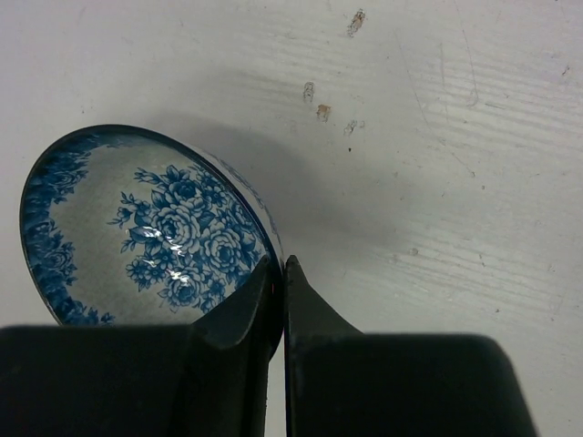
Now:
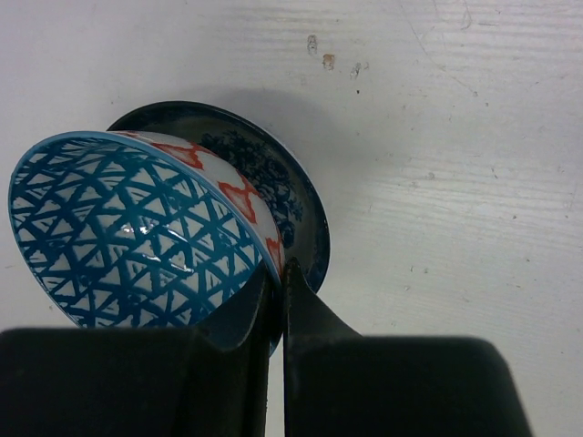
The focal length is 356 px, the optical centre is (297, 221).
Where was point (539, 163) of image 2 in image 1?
[530, 258]
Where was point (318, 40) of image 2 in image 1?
[315, 89]
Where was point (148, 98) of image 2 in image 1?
[122, 115]
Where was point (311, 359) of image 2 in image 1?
on the gripper
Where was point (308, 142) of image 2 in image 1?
[288, 193]
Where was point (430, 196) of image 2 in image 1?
[410, 273]
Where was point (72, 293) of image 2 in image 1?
moved
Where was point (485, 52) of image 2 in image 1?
[488, 133]
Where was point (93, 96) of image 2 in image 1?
[62, 102]
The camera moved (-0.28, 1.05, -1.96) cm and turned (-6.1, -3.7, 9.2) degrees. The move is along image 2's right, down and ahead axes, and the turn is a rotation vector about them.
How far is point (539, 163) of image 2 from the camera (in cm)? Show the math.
Match in image 1: (530, 258)
Lens distortion: small
Without the rotation = (530, 258) rotated by (6.1, 3.7, -9.2) degrees = (564, 180)
Shift in x = 564 - 539 = 25 px
Pixels from centre = 564 - 297 = 267 px
Depth = (focal length * move right - pixels from centre * move ahead) / shift = (356 * (-0.28) - 267 * (-1.96)) / 25 = (-99.68 - (-523.32)) / 25 = 423.64 / 25 = 16.9 cm
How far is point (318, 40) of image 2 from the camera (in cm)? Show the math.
Match in image 1: (315, 89)
Lens distortion: small
Without the rotation = (315, 89) rotated by (6.1, 3.7, -9.2) degrees = (314, 40)
Shift in x = 314 - 318 = -4 px, too small to triangulate
Estimated depth: about 16.9 cm
